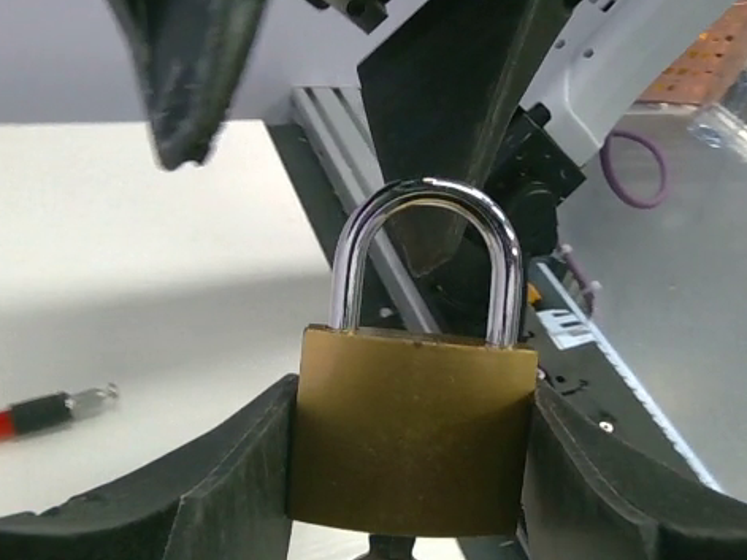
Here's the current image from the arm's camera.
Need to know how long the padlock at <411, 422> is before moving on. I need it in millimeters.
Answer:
71 millimeters
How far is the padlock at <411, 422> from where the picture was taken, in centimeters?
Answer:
12.0 centimeters
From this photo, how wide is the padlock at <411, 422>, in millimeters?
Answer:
46 millimeters
